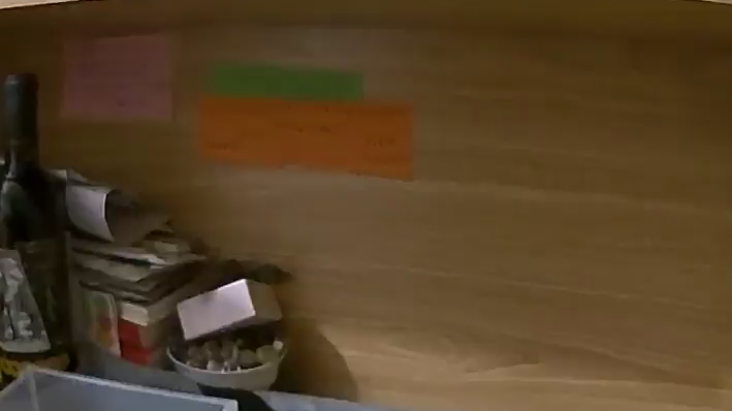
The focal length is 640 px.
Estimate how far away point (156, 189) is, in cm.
61.0
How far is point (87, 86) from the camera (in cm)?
60.3
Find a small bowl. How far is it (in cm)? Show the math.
Location: (255, 377)
Endpoints: (177, 370), (280, 369)
Apparent span = √((280 − 177)² + (370 − 369)²) = 103 px
Real span ≈ 9.0 cm
Distance = focal length × real span ÷ apparent span = 640 × 9.0 ÷ 103 = 55.9 cm
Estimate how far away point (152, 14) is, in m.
0.448
